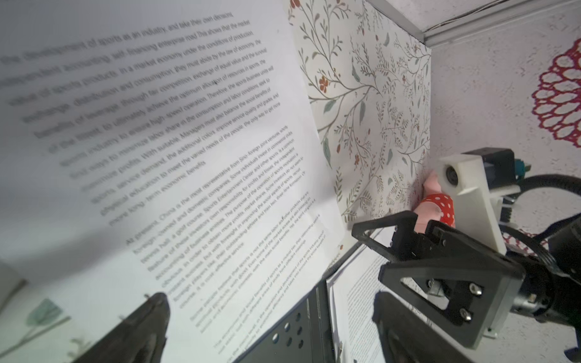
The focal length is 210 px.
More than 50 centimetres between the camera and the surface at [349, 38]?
no
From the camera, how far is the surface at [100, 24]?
9.4 centimetres
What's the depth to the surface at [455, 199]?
21.9 centimetres
